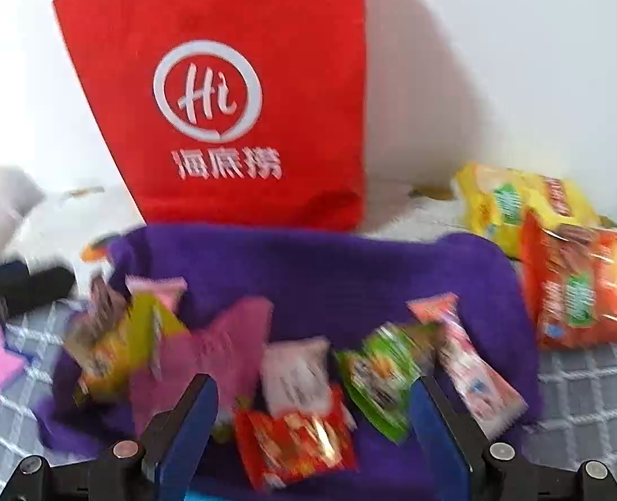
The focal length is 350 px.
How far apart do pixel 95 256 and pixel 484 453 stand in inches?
15.73

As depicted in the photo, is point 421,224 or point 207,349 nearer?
point 207,349

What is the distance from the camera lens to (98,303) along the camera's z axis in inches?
8.74

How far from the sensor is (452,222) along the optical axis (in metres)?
0.346

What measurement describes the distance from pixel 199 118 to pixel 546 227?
29.2cm

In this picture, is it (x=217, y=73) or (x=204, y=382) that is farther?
(x=217, y=73)

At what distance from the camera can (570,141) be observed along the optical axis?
327mm

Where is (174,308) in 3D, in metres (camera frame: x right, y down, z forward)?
(-0.110, 0.045, 0.270)

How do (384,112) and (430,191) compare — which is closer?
(384,112)

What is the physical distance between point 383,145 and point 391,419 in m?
0.291

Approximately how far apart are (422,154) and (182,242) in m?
0.277

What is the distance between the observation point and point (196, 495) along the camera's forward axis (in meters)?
0.137

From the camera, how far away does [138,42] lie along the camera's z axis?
19.4cm

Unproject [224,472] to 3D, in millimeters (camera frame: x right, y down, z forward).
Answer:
(-56, 142, 188)

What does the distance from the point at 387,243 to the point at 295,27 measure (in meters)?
0.180

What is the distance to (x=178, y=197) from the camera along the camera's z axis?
31.3cm

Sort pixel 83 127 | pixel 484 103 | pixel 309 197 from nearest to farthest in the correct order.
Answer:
pixel 309 197 → pixel 484 103 → pixel 83 127

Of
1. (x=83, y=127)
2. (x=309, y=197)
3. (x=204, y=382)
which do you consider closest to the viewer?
(x=204, y=382)

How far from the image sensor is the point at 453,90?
0.319 m

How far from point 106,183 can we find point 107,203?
4.9cm

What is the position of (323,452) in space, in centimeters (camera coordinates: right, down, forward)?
(0.9, 11.7, 17.9)

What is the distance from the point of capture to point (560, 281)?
0.734 ft

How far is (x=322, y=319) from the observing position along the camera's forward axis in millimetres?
269
